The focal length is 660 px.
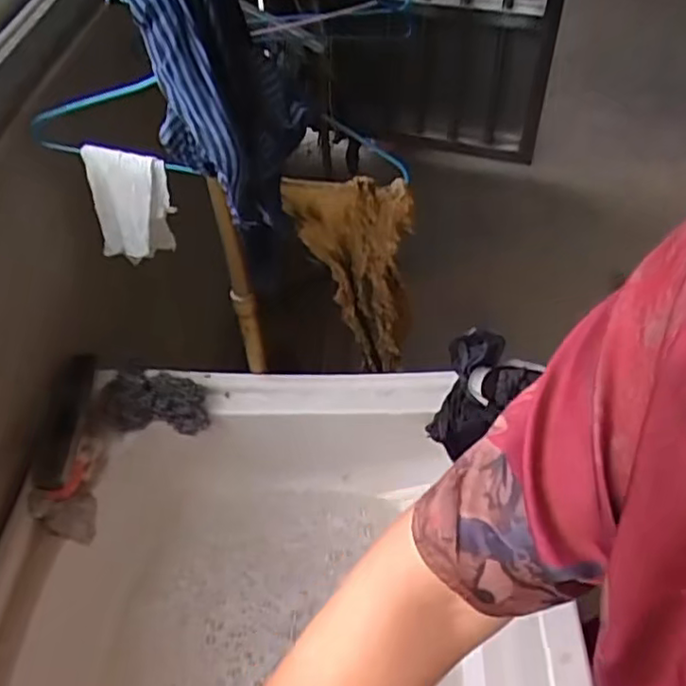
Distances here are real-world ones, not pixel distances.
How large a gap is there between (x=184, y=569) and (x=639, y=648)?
616mm

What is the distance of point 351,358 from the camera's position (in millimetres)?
1416

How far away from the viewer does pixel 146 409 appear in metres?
0.810

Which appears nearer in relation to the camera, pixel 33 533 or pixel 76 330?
pixel 33 533

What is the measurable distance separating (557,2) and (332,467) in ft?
6.135

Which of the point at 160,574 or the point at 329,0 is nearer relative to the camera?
the point at 160,574

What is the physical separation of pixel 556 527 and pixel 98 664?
0.613m

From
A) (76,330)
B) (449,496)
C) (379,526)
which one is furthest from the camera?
(76,330)

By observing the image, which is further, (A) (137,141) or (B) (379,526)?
(B) (379,526)

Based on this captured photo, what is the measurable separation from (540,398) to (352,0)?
105.9 centimetres

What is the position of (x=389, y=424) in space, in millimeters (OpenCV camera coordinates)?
(58, 101, 822)

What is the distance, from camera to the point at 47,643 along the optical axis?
0.681 meters

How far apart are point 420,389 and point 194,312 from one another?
477 millimetres

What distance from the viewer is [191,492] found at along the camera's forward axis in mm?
835

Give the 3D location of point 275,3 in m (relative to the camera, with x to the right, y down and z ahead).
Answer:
(-0.129, -0.651, 1.269)

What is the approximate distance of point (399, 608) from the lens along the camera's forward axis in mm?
357

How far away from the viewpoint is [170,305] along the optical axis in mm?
1104

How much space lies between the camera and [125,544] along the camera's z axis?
2.553ft

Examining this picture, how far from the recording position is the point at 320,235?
82.1 cm

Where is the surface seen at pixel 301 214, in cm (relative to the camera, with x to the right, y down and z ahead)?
(-5.1, -15.9, 81.9)

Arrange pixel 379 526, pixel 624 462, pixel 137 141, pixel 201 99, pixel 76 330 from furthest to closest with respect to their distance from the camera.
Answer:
pixel 76 330
pixel 379 526
pixel 137 141
pixel 201 99
pixel 624 462

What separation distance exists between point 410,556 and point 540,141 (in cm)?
256.0

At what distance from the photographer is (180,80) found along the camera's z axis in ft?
1.660
